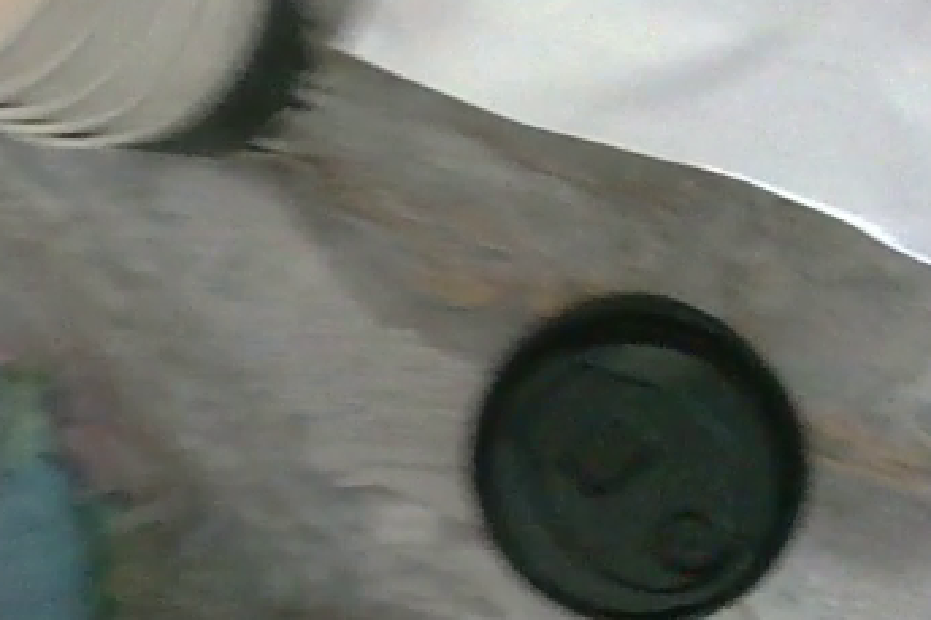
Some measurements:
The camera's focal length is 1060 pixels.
1. Hit the black lid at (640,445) from its left side, as seen in the image: would it move toward the picture's middle?
No.
2. Does the black lid come after or before the image centre in a right-to-left scan?
Before.
